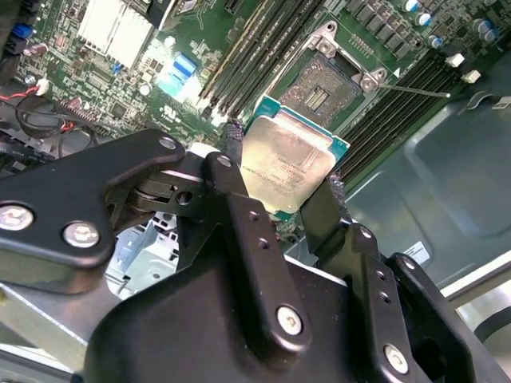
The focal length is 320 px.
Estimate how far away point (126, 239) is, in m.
0.306
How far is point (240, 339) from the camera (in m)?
0.061
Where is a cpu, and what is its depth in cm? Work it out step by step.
Location: (287, 163)
Edges: (243, 138), (319, 184)
Span in pixels = sqrt((319 - 243)^2 + (184 - 138)^2) = 89 px
True span ≈ 4.2 cm
Depth = focal length * true span / span in pixels = 320 * 4.2 / 89 = 15.1 cm
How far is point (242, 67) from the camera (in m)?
0.252
